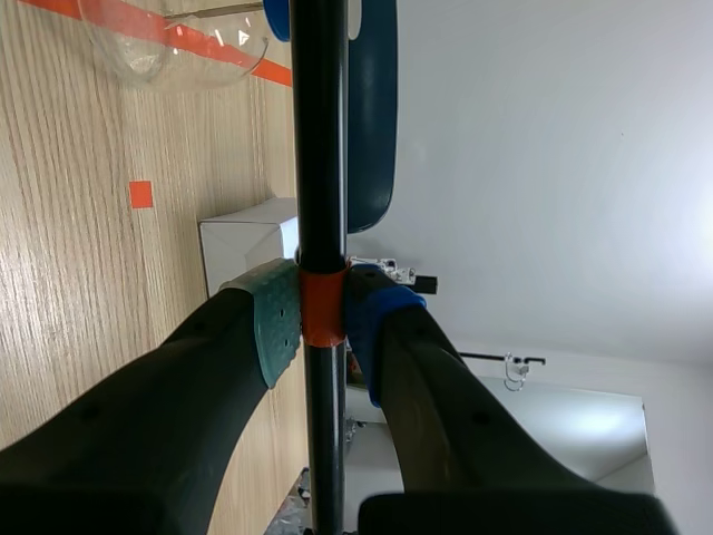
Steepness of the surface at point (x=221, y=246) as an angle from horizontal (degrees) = 87
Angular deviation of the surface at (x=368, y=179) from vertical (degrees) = 36
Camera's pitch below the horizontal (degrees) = 17
